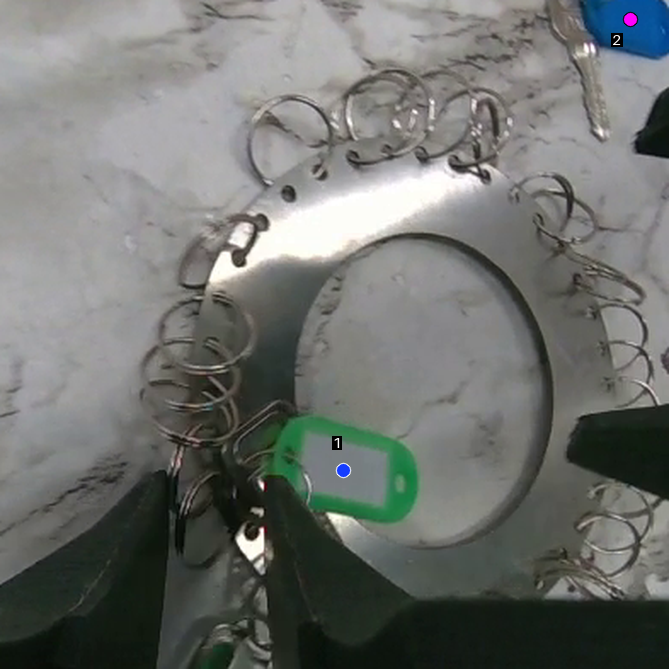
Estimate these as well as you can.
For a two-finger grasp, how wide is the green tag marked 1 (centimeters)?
2.3 cm

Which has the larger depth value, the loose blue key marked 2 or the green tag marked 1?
the loose blue key

